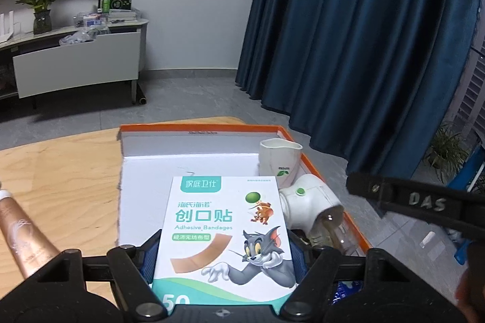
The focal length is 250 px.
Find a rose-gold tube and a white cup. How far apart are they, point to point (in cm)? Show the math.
Rose-gold tube: pixel (23, 233), depth ≈ 17.3 cm
White cup: pixel (279, 158), depth ≈ 28.6 cm
Gap in the image plane ≈ 25.9 cm
Depth gap = 28.6 − 17.3 = 11.3 cm
Distance = √(gap in the image plane² + depth gap²) = √(25.9² + 11.3²) = 28.3 cm
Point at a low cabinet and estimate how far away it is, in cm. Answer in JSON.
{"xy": [77, 61], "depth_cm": 85.6}
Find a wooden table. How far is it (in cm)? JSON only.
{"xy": [67, 162], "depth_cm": 28.9}
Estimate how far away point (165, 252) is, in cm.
11.7
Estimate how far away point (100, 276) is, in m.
0.088
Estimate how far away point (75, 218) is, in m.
0.228
